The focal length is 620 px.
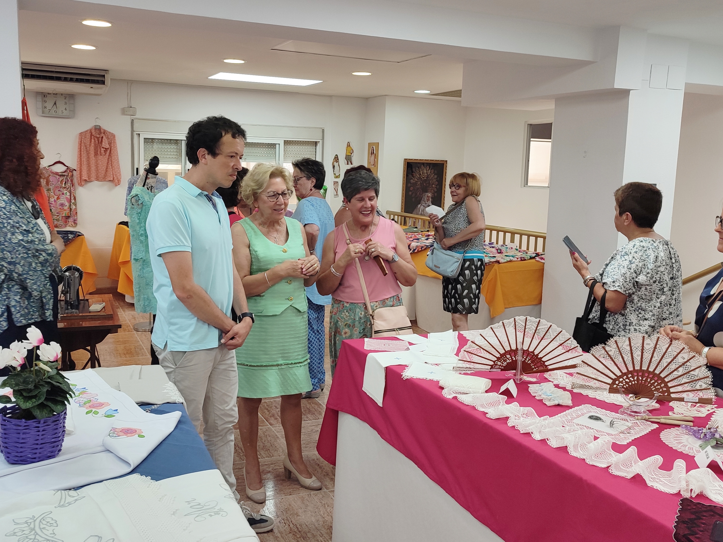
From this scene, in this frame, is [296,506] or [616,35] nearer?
[296,506]

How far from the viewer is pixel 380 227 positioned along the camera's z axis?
2966 millimetres

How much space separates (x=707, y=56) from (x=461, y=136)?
5296 mm

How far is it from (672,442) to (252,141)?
8.63 m

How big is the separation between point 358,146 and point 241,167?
792 cm

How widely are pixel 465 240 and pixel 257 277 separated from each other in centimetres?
272

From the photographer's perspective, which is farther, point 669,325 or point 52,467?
point 669,325

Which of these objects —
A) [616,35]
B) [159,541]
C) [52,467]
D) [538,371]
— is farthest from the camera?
[616,35]

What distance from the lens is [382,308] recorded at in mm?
2763

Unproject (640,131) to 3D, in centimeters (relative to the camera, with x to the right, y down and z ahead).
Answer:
(213, -107, 471)

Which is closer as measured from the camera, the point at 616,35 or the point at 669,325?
the point at 669,325

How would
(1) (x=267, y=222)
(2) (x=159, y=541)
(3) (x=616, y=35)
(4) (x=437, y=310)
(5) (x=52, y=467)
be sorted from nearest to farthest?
(2) (x=159, y=541), (5) (x=52, y=467), (1) (x=267, y=222), (3) (x=616, y=35), (4) (x=437, y=310)

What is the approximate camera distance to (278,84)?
855 cm

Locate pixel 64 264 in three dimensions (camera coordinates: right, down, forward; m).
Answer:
(-3.58, -0.07, 7.53)

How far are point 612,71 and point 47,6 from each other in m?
3.66

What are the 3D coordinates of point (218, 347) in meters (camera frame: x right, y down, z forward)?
(-0.56, 0.30, 2.41)

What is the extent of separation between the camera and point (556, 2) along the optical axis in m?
3.77

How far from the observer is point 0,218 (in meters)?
2.51

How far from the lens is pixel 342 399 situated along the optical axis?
99.5 inches

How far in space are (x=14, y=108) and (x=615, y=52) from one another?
151 inches

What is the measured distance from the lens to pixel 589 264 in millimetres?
4602

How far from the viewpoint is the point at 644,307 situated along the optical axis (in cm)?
270

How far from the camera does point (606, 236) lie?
4.83 meters
